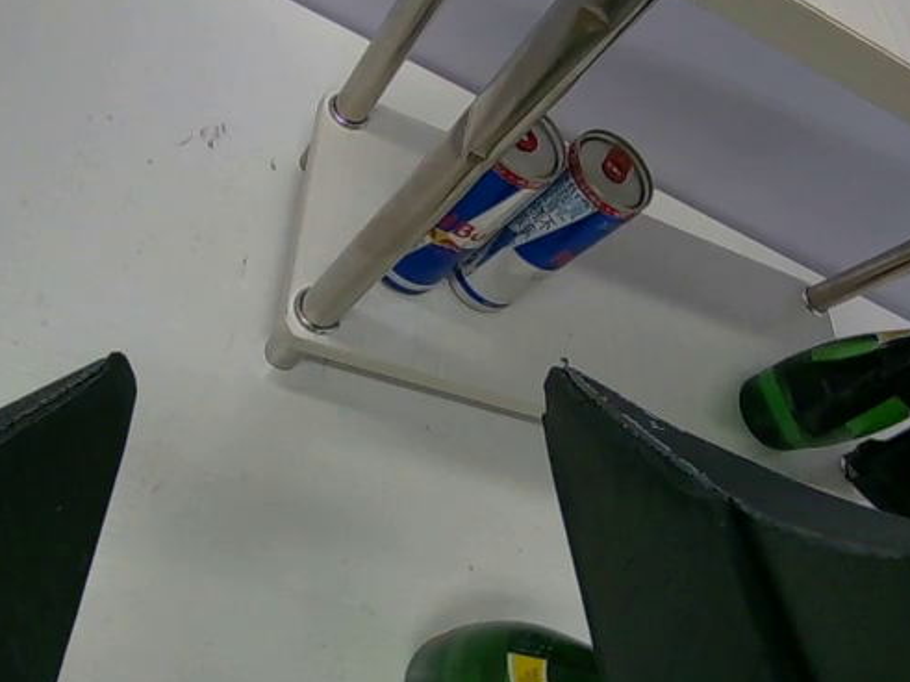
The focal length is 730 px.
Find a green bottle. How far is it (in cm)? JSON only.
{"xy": [821, 399], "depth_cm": 48.2}
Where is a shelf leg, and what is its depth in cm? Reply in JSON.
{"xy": [603, 0], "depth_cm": 22.5}
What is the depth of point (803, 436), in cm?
51.1
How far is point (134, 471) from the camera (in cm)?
40.3
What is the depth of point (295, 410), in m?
0.46
